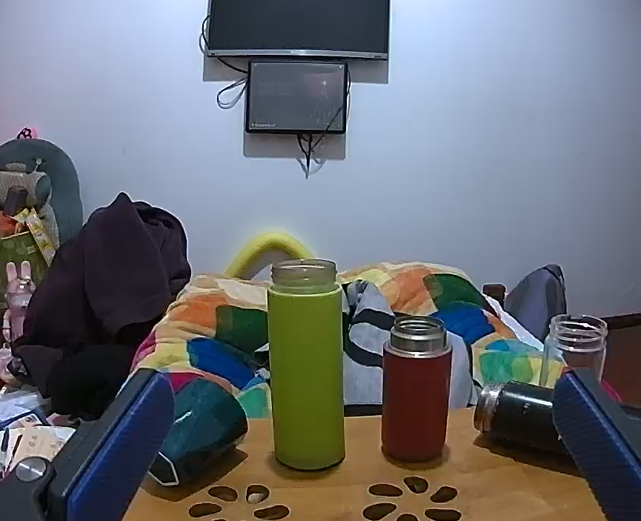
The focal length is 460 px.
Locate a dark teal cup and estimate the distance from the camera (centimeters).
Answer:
(197, 430), 34.8 centimeters

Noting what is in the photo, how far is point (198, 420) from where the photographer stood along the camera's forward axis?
1.166 ft

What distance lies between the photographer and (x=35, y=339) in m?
0.931

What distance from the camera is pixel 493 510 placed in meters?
0.299

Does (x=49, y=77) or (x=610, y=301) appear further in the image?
(x=610, y=301)

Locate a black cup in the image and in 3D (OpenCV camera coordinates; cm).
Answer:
[519, 416], at (17.6, 14.2, 36.5)

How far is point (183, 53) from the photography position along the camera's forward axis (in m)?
1.716

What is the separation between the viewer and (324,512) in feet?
1.036

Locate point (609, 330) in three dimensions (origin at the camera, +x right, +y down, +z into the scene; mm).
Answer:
(1635, 417, 2203)

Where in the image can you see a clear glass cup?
(576, 350)

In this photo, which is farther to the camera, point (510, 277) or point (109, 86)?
point (510, 277)

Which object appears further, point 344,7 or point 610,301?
point 610,301

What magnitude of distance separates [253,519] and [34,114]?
2067mm

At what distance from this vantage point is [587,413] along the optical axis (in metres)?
0.089

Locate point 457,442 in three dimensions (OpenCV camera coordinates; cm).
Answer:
(13.1, 18.0, 40.8)

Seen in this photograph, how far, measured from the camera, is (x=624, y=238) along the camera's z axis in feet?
6.739

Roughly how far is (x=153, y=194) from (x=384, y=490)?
174.7 cm

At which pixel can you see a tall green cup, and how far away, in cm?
[306, 365], 36.0 cm

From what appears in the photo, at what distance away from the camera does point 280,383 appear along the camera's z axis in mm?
370

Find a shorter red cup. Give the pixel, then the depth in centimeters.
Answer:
(416, 390), 36.6 centimeters

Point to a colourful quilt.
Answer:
(423, 305)

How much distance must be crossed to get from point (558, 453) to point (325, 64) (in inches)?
65.93

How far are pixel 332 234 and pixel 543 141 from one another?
108.6cm
